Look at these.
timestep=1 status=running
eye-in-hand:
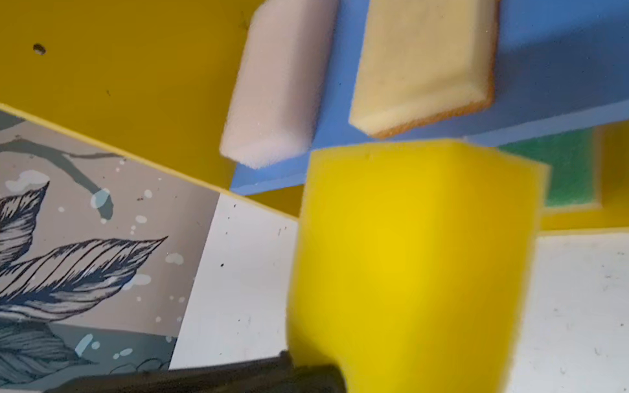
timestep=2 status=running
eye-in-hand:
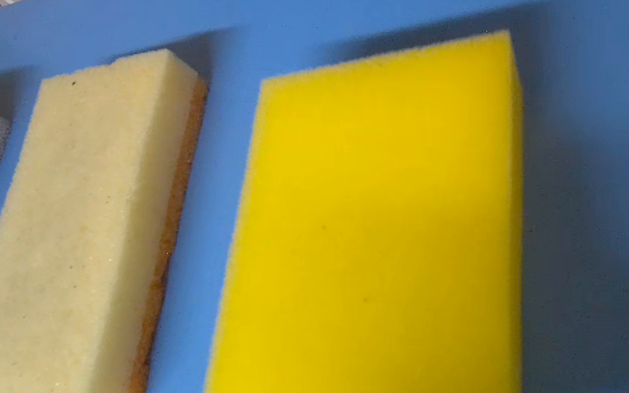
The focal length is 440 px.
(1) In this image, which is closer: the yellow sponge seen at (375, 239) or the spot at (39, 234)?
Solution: That's the yellow sponge seen at (375, 239).
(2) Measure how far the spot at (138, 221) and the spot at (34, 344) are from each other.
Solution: Around 0.048 meters.
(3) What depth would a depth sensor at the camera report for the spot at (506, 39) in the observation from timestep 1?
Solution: Estimated at 0.177 meters.
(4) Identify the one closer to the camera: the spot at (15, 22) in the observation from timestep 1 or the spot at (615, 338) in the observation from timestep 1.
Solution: It looks like the spot at (615, 338) in the observation from timestep 1 is nearer.
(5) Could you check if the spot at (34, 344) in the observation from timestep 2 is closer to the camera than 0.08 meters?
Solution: no
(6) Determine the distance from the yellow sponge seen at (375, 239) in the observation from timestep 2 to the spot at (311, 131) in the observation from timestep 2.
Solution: Around 0.034 meters, point to point.
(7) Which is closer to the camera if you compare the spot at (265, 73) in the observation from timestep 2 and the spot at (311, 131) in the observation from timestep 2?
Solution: Looks like the spot at (311, 131) in the observation from timestep 2.
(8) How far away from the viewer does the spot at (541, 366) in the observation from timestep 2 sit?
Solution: It's about 0.092 meters away.
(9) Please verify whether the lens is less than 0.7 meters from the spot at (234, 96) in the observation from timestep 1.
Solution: yes
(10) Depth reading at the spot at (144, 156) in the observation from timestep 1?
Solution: The depth is 0.320 meters.
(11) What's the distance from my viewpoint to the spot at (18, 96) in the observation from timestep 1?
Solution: Roughly 0.286 meters.
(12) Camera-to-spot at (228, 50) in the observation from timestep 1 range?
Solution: The spot at (228, 50) in the observation from timestep 1 sits about 0.363 meters away.
